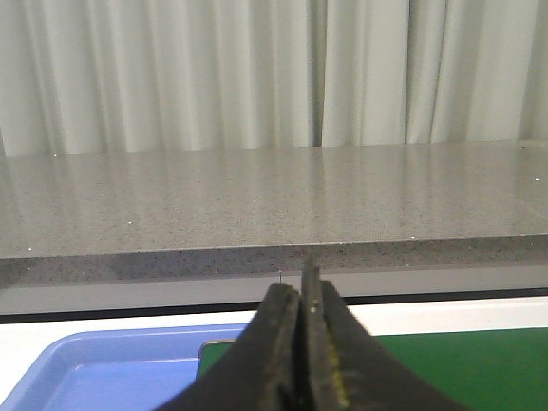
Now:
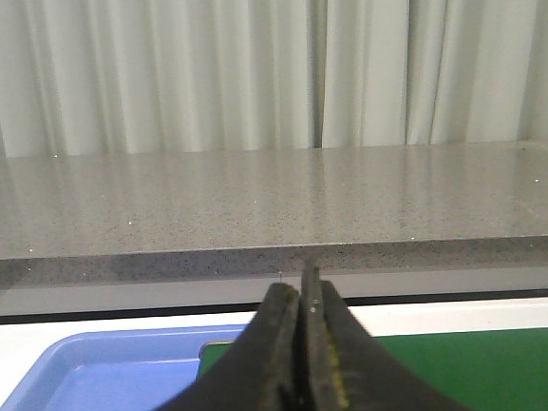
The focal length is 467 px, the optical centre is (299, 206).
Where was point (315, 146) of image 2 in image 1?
[315, 144]
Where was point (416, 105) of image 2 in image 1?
[416, 103]
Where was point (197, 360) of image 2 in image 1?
[196, 359]
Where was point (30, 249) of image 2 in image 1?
[30, 248]
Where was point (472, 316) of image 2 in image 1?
[472, 315]
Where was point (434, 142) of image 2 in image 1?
[434, 141]
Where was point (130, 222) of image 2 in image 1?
[130, 221]
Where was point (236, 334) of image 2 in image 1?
[235, 333]
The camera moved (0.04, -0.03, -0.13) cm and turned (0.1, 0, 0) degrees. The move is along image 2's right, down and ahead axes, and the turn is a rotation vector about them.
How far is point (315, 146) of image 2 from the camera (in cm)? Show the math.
Same point in image 1: (315, 144)
Lens distortion: small
With the camera's turn undone = (315, 144) rotated by (-0.1, 0, 0) degrees = (315, 145)
Disparity in y = 145 - 146 = -1 px, too small to triangulate
Depth by eye ≈ 118.6 cm
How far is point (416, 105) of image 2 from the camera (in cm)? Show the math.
Same point in image 1: (416, 103)
Lens distortion: small
With the camera's turn undone = (416, 103) rotated by (-0.1, 0, 0) degrees = (416, 104)
Disparity in y = 104 - 105 = -1 px, too small to triangulate
Depth by eye ≈ 117.1 cm
